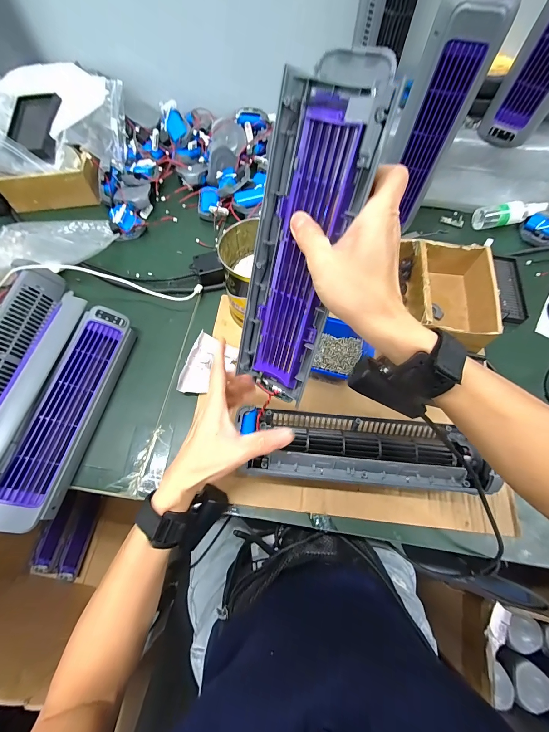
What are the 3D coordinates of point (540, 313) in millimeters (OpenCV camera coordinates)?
(461, -91, 513)

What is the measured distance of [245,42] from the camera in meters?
0.810

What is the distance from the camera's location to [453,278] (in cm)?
52.2

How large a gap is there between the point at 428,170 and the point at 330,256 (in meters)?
0.397

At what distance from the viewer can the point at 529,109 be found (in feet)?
1.511

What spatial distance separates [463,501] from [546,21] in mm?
653

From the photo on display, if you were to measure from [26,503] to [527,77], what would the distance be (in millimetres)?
894

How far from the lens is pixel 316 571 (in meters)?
0.387

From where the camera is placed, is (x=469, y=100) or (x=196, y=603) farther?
(x=196, y=603)

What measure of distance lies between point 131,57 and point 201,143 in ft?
1.185

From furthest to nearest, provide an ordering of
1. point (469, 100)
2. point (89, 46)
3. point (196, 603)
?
1. point (89, 46)
2. point (196, 603)
3. point (469, 100)

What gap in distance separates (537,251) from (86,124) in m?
0.910

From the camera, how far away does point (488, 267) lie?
0.461 m

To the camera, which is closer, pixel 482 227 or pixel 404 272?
pixel 404 272

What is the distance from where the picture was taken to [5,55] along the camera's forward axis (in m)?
0.565

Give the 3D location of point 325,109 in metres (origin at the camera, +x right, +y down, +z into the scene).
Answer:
(0.037, -0.187, 0.216)

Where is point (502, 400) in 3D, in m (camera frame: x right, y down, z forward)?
(0.163, 0.024, 0.212)

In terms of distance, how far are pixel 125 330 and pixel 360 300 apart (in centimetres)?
37.2

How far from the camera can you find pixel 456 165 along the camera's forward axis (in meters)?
0.556

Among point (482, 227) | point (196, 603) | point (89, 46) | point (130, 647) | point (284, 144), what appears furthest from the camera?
point (89, 46)

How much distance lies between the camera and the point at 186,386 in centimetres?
43.4

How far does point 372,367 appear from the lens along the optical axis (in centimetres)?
26.4

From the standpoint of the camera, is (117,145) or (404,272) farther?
(117,145)
